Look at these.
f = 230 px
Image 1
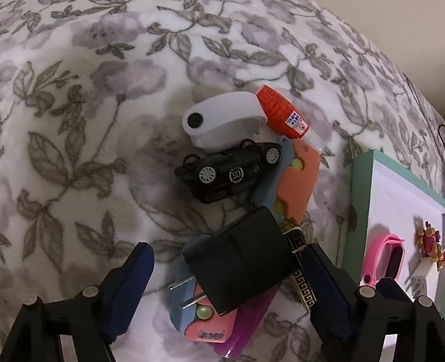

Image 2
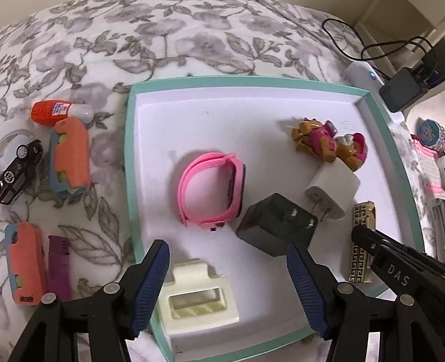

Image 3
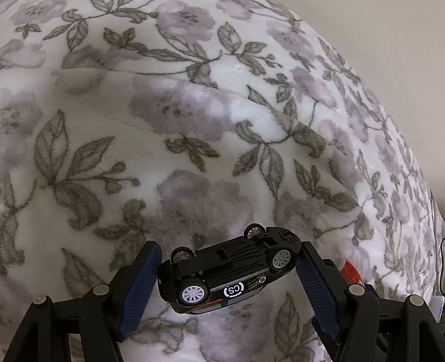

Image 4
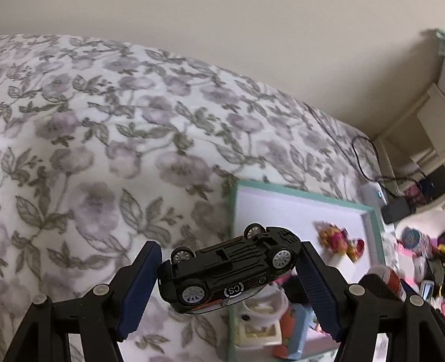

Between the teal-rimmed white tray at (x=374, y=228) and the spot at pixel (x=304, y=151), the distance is 0.204 m.
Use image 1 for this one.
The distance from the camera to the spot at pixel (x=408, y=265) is 0.201 m.
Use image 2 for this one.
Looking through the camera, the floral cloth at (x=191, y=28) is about 0.257 m away.
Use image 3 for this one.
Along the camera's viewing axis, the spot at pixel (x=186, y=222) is 0.138 m out.
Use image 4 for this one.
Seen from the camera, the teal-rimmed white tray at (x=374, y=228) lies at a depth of 0.352 m.
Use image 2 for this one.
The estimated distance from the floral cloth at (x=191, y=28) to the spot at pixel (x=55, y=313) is 0.325 m.
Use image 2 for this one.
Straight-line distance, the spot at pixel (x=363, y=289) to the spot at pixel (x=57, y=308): 0.245 m.
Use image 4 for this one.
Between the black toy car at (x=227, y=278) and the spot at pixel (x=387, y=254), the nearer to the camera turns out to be the black toy car at (x=227, y=278).
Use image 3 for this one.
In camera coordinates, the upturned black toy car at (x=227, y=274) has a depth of 0.094 m.
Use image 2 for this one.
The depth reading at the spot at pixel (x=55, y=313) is 0.051 m.
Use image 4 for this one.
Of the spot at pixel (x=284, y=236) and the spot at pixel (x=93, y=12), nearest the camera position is the spot at pixel (x=284, y=236).
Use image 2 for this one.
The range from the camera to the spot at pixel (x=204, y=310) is 0.132 m.
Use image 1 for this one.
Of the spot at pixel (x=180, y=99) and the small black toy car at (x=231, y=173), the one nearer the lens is the small black toy car at (x=231, y=173).
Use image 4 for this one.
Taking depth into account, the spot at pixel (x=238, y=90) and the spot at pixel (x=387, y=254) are 0.465 m apart.
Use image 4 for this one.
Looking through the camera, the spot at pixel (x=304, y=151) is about 0.404 m away.
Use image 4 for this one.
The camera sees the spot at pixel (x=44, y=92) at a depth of 0.287 m.
